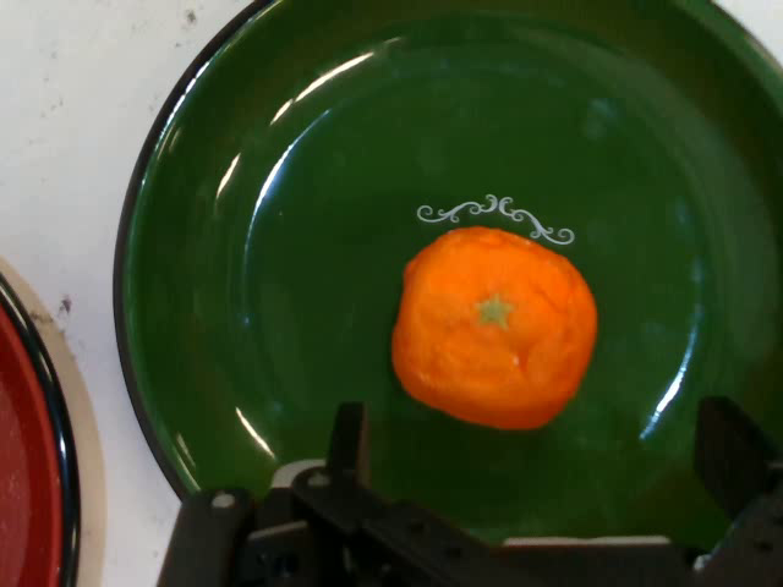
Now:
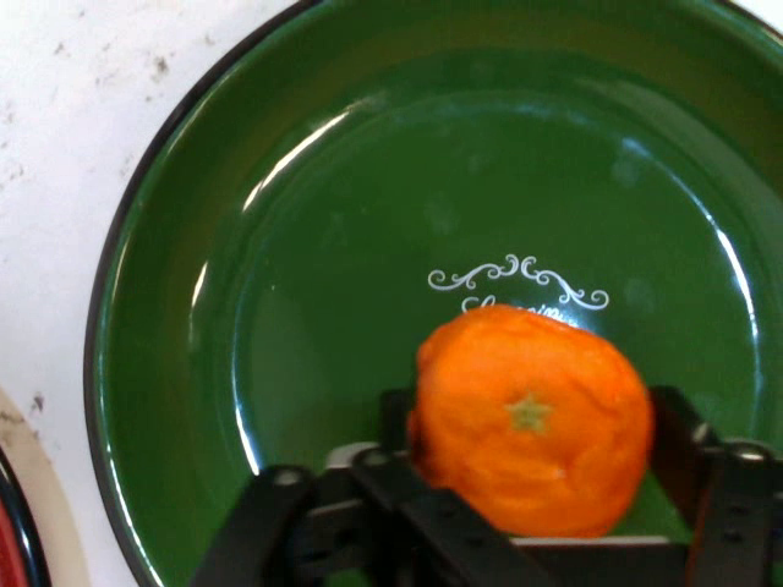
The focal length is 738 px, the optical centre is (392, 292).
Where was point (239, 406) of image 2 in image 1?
[248, 317]
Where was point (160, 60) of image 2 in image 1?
[190, 12]
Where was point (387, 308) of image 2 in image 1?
[379, 237]
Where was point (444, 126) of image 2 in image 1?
[438, 80]
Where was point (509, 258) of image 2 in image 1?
[489, 197]
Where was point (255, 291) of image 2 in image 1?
[263, 216]
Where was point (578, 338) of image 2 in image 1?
[540, 250]
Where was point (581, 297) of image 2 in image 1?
[550, 234]
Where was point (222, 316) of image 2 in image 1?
[233, 235]
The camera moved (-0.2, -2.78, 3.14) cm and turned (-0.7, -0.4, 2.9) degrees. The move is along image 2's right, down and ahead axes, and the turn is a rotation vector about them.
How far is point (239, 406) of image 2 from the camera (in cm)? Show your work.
In image 1: (248, 317)
Lens distortion: small
Without the rotation = (248, 317) rotated by (0.7, 0.4, -2.9) degrees = (255, 315)
Disparity in y = 315 − 406 = -91 px
Pixels from centre = 315 − 292 = 23 px
Depth = (focal length × move down − pixels from centre × move ahead) ÷ disparity = (738 × (-2.78) − 23 × 3.14) ÷ (-91) = (-2051.64 − 72.22) ÷ (-91) = -2123.86 ÷ (-91) = 23.3 cm
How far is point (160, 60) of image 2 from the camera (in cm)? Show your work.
In image 1: (190, 12)
Lens distortion: small
Without the rotation = (190, 12) rotated by (0.7, 0.4, -2.9) degrees = (180, 13)
Disparity in y = 13 − 60 = -47 px
Pixels from centre = 13 − 292 = -279 px
Depth = (focal length × move down − pixels from centre × move ahead) ÷ disparity = (738 × (-2.78) − (-279) × 3.14) ÷ (-47) = (-2051.64 − (-876.06)) ÷ (-47) = -1175.58 ÷ (-47) = 25.0 cm
